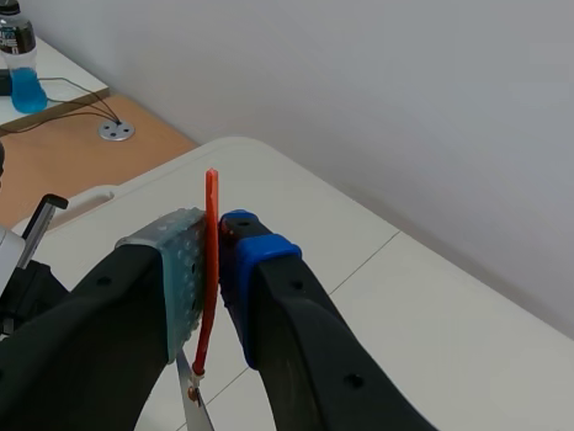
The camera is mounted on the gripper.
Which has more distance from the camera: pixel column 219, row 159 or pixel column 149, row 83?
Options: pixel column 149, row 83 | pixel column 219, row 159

pixel column 149, row 83

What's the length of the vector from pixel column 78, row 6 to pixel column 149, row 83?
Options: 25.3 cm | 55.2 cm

25.3 cm

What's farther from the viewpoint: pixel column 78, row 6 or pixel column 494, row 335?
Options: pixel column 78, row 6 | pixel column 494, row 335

pixel column 78, row 6

